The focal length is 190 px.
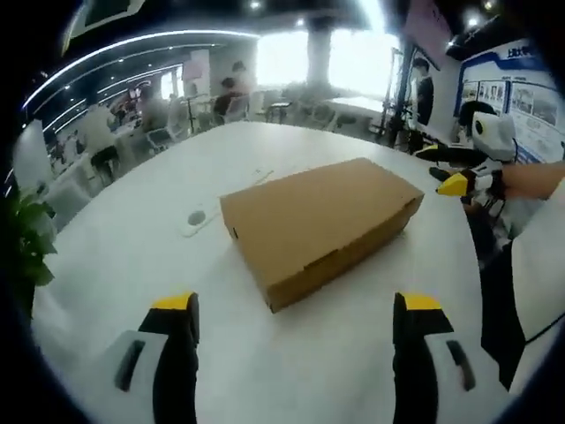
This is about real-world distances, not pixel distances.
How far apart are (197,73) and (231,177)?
3.533m

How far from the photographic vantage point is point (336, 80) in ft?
10.149

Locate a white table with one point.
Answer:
(132,283)

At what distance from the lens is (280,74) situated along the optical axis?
334.5 centimetres

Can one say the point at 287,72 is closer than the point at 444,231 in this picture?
No

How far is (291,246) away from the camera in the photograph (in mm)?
189

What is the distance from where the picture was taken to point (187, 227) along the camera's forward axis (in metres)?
0.334

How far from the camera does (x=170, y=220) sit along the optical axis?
1.142 ft

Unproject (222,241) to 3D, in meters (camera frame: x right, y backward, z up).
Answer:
(-0.122, -0.312, -0.046)

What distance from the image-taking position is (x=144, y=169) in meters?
0.564

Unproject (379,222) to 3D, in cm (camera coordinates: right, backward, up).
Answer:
(10.9, -21.6, -0.9)

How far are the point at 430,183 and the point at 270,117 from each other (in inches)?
124.96

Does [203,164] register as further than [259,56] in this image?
No

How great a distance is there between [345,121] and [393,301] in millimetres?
2343

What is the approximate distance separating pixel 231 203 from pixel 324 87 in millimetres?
4113

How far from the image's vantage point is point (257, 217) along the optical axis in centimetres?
22.2

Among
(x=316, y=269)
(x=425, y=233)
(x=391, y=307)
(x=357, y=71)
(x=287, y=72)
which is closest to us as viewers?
(x=316, y=269)

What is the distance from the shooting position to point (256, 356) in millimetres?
174
